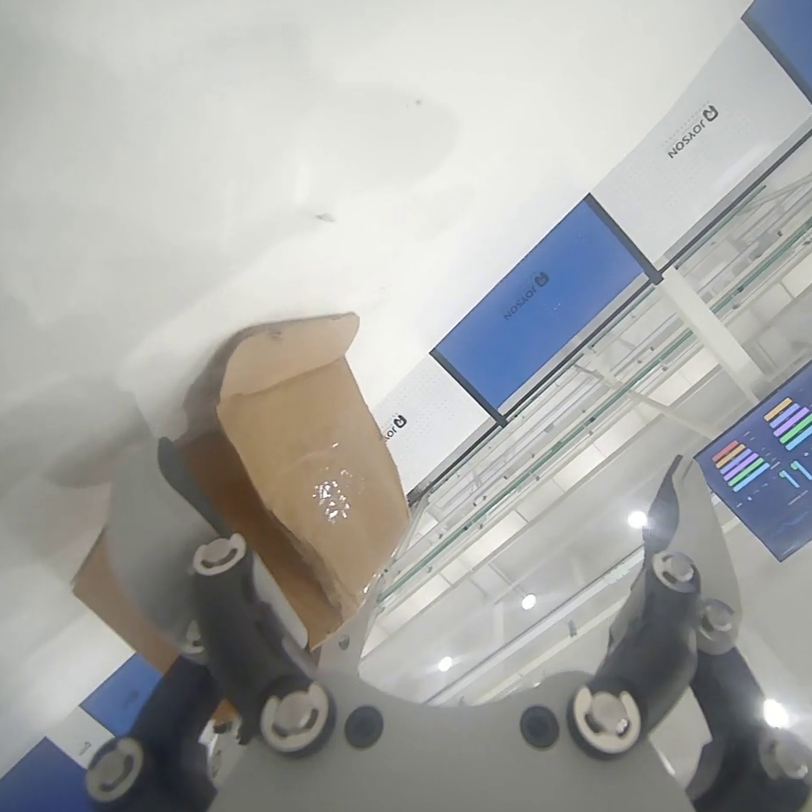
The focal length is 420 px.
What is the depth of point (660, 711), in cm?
6.5
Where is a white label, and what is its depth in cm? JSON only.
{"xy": [739, 107], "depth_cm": 243.4}
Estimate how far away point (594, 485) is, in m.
4.463
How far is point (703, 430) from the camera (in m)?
3.738
